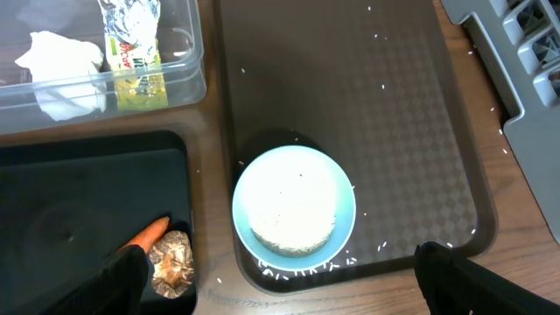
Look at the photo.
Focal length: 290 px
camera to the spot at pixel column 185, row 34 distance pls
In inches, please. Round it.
About 14 inches.
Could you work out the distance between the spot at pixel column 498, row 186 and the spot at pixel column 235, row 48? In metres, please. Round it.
Roughly 0.37 metres.
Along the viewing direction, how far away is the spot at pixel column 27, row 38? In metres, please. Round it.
It's about 0.33 metres away.
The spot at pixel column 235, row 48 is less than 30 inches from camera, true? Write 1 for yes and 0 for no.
1
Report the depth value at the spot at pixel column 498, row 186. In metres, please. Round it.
Around 0.35 metres.
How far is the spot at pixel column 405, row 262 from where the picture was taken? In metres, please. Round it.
About 0.31 metres from the camera.
